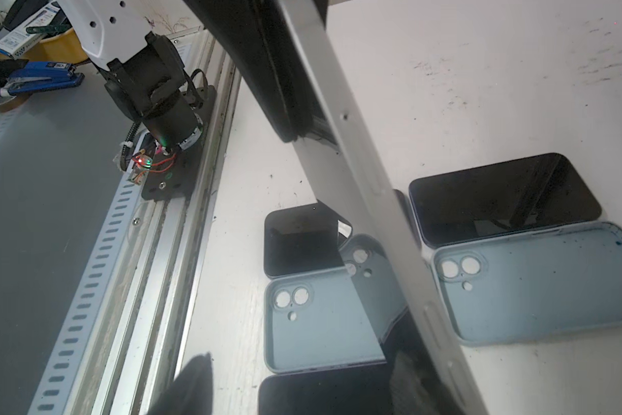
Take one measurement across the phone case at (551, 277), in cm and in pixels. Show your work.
Actual span ≈ 7.7 cm
Opposite edges: (544, 230), (560, 333)
Apparent span = √((560 - 544)² + (333 - 230)²) = 104 px
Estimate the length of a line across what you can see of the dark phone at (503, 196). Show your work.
Actual span ≈ 6.8 cm
Opposite edges: (498, 163), (510, 232)
Apparent span = √((510 - 498)² + (232 - 163)²) = 70 px
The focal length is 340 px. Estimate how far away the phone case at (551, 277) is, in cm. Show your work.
Depth = focal length · actual span / apparent span = 340 · 7.7 / 104 = 25.2 cm
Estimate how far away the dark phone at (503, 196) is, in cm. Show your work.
Depth = focal length · actual span / apparent span = 340 · 6.8 / 70 = 33.0 cm
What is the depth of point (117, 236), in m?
0.42
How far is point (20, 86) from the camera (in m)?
0.69
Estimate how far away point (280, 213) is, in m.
0.37
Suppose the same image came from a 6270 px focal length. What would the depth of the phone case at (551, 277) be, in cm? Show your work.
Depth = focal length · actual span / apparent span = 6270 · 7.7 / 104 = 464.2 cm
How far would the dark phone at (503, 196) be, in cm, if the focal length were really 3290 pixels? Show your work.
Depth = focal length · actual span / apparent span = 3290 · 6.8 / 70 = 319.6 cm
